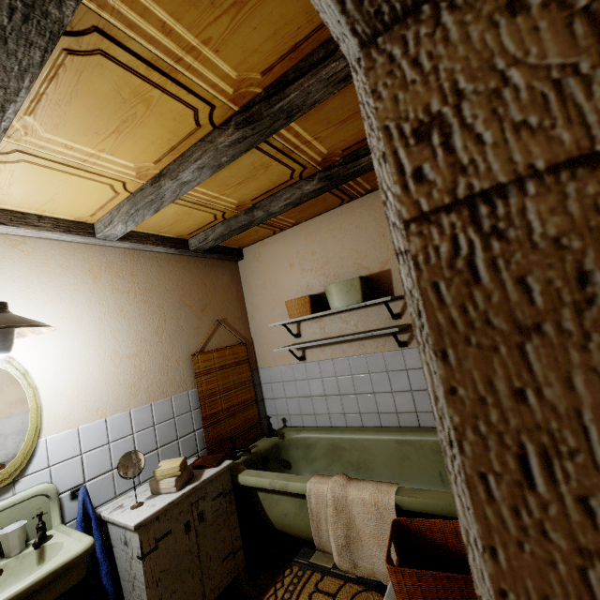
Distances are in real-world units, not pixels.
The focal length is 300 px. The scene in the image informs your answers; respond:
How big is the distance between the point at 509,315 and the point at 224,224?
2.71 metres

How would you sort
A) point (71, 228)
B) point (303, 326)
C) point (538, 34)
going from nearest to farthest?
point (538, 34)
point (71, 228)
point (303, 326)

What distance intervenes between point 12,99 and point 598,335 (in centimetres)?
169

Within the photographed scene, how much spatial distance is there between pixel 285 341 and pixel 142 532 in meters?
1.98

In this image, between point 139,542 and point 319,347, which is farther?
point 319,347

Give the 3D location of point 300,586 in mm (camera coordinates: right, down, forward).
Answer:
(3, 2075, 2174)

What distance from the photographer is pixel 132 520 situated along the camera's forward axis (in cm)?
179

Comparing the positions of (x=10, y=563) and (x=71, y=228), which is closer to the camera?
(x=10, y=563)

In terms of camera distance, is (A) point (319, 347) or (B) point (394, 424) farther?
(A) point (319, 347)

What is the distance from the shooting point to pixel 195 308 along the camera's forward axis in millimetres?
3053

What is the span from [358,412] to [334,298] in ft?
3.81

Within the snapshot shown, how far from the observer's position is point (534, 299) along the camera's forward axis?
0.91 ft

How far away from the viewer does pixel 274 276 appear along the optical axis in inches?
135

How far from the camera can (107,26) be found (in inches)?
39.6

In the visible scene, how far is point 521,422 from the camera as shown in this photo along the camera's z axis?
0.29m

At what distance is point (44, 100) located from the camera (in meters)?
1.22

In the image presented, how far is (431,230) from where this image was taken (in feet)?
1.07

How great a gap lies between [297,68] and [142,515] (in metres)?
2.56

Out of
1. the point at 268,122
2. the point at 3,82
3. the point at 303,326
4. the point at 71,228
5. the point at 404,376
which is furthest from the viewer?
the point at 303,326

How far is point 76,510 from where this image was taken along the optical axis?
1.94 m

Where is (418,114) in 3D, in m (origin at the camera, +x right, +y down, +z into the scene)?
(0.13, -0.20, 0.33)

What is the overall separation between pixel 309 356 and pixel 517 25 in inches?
120

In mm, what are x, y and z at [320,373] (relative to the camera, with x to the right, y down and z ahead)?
(210, 769, 3133)
